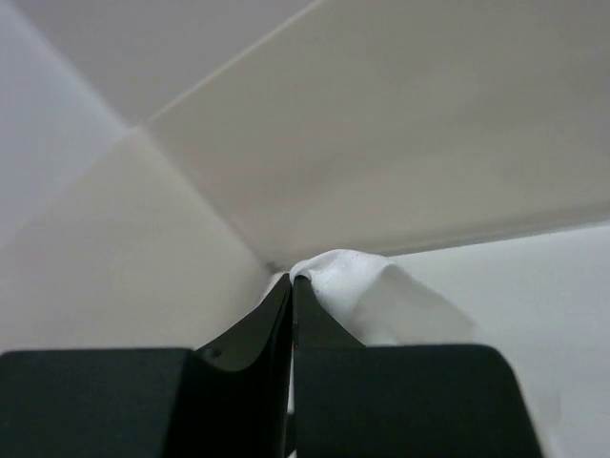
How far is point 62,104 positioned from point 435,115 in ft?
2.594

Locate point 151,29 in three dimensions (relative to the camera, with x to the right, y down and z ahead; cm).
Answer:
(-29.3, -38.3, 69.9)

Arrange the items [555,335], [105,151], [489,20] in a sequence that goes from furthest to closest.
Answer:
1. [105,151]
2. [555,335]
3. [489,20]

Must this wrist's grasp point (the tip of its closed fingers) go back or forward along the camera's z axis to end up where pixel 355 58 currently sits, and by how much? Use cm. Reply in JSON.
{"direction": "forward", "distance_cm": 45.1}

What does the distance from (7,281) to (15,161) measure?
9.40 inches

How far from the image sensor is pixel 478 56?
1.762 feet

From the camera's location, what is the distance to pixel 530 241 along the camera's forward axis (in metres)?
0.695

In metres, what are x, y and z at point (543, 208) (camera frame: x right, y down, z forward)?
(0.439, -0.044, 0.688)

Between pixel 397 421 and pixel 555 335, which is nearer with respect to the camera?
pixel 397 421

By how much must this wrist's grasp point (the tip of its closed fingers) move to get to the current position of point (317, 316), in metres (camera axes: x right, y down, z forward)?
(0.008, 0.003, -0.050)

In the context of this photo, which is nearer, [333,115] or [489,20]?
[489,20]

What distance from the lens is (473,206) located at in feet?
2.418

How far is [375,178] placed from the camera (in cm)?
76.8

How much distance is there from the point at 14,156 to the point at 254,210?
51.7 cm

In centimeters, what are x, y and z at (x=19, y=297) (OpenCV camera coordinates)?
(-54.0, 12.2, 69.6)

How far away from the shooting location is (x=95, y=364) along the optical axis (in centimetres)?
3.3

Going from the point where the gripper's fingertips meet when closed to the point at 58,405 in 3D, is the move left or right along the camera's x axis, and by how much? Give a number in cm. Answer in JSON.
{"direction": "left", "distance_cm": 1.6}

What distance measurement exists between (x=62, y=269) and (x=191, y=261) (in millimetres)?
317

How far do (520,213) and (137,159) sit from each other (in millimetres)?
878

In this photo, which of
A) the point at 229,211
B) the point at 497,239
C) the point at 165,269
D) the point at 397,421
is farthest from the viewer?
the point at 229,211

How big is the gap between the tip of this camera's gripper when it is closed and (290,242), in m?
0.885

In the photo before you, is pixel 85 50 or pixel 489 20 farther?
pixel 85 50

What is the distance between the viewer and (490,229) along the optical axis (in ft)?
2.499

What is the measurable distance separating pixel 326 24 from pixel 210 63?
0.250 metres

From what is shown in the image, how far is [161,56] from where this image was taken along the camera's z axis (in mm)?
735

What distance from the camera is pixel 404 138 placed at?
0.678 meters

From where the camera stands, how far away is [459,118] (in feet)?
2.018
